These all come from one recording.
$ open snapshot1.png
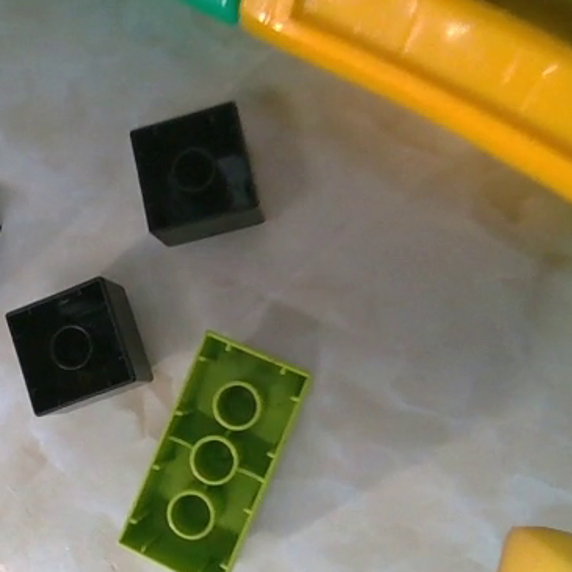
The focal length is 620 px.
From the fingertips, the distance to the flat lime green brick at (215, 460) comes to 7.9 cm.
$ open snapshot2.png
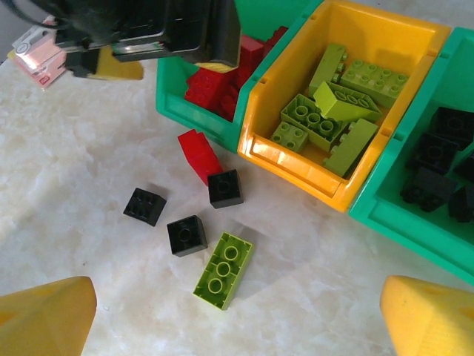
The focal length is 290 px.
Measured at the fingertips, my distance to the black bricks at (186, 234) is 20.1 cm.
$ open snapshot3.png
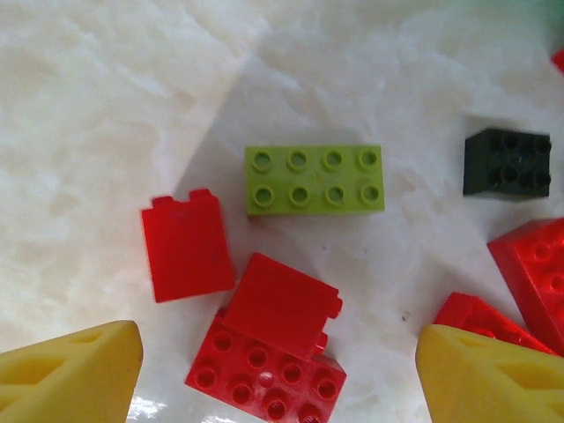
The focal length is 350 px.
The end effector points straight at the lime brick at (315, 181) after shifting 1.6 cm to the right and 1.7 cm up.
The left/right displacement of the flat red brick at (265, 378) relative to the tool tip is 0.6 cm to the left.
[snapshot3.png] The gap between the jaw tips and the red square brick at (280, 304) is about 4.6 cm.
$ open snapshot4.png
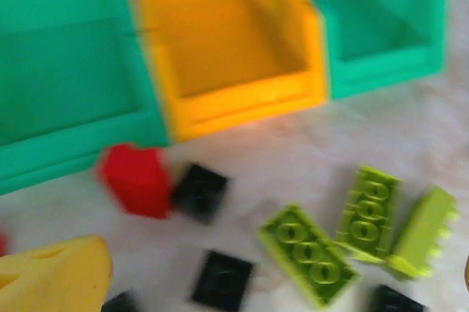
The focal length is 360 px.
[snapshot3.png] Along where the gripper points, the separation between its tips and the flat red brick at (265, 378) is 3.2 cm.
